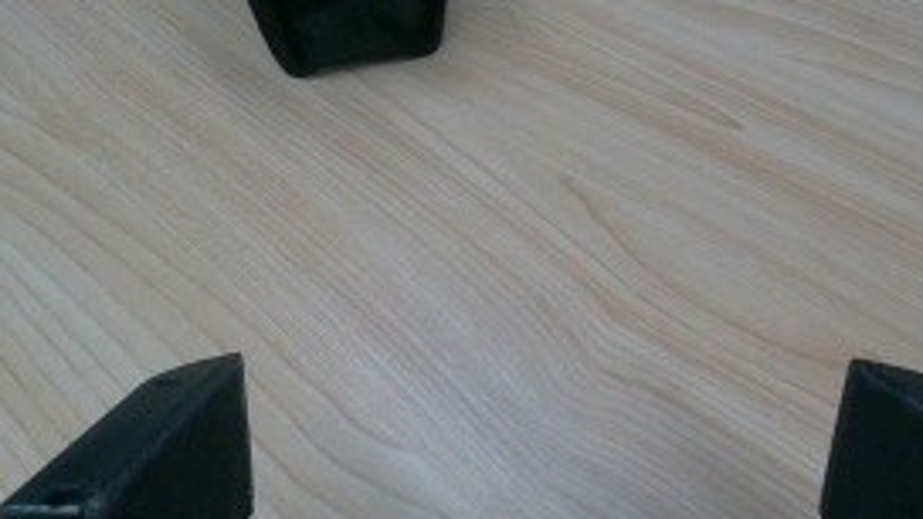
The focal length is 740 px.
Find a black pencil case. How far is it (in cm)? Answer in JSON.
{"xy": [344, 11], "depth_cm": 23.6}
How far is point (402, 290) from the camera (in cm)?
19.4
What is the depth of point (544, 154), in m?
0.226
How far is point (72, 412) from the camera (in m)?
0.173
